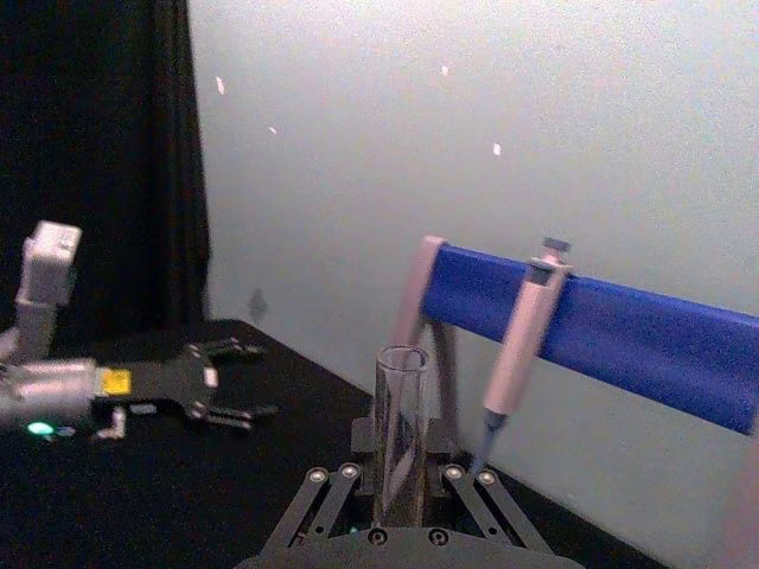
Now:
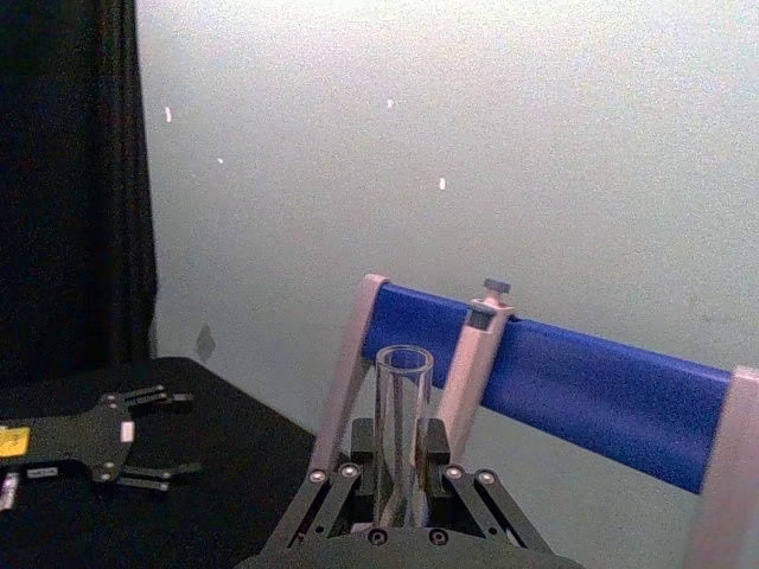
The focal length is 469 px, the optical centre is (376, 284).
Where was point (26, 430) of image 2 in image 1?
[127, 372]
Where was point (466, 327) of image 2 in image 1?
[526, 283]
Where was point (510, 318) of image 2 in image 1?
[568, 275]
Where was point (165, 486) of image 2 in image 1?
[247, 425]
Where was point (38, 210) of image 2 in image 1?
[103, 182]
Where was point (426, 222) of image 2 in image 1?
[479, 186]
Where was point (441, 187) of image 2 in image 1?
[496, 153]
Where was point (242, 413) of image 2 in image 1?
[299, 369]
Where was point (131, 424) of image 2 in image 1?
[213, 371]
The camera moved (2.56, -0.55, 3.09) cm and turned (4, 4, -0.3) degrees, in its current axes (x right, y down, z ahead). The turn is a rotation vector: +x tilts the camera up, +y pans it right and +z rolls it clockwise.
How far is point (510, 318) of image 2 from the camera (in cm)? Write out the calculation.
Same point in image 1: (568, 275)
Lens distortion: small
Without the rotation = (568, 275) rotated by (-4, -4, 0.3) degrees = (531, 308)
Parallax in x = 531 - 510 = 21 px
Pixels from centre = 531 - 376 = 155 px
Depth = (focal length · move right - pixels from centre · move ahead) / parallax = (469 · 2.56 - 155 · 3.09) / 21 = (1200.64 - 478.95) / 21 = 721.69 / 21 = 34.4 cm
